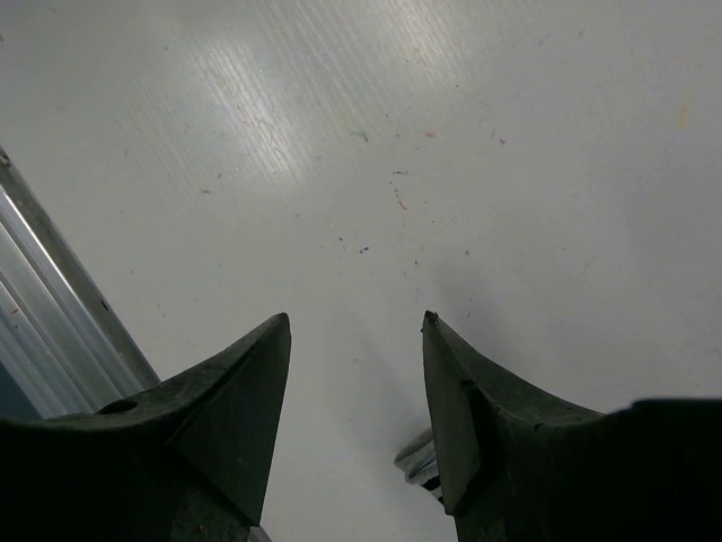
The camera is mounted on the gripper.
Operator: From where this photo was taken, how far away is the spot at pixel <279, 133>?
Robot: Approximately 10.6 inches
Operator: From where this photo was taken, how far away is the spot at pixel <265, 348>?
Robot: Approximately 4.6 inches
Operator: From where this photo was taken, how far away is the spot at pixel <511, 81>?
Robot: Approximately 9.7 inches
